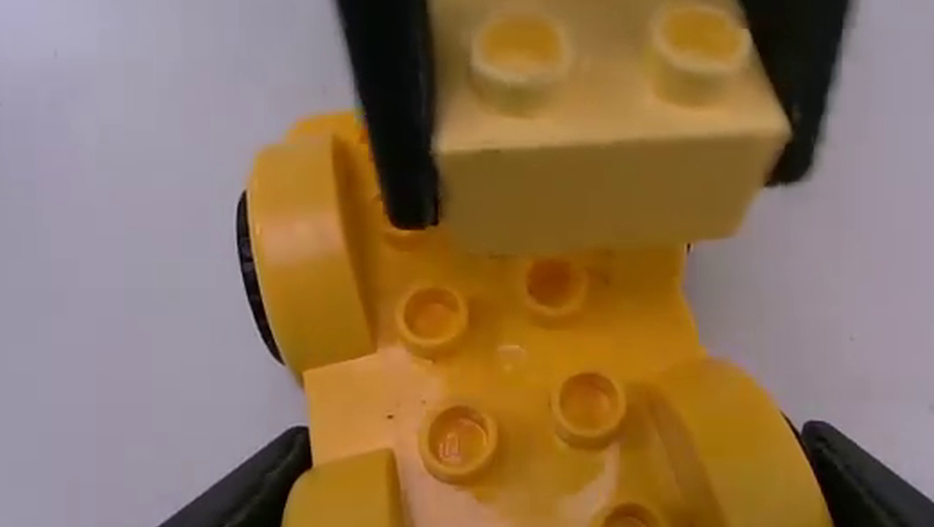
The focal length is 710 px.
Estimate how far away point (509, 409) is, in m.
0.081
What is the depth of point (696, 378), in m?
0.079
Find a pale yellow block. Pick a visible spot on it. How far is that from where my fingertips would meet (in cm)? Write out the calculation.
Where the fingertips would meet: pixel (562, 468), depth ≈ 9.5 cm
Pale yellow block: pixel (591, 114), depth ≈ 6.3 cm
Forward = object depth - fingertip depth = 6.3 - 9.5 = -3.2 cm
Right of the fingertips ≈ 0.2 cm
Down from the fingertips ≈ -4.3 cm
Total distance = sqrt(forward^2 + right^2 + down^2) = sqrt((-3.2)^2 + 0.2^2 + (-4.3)^2) = 5.4 cm
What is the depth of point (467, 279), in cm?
9.1
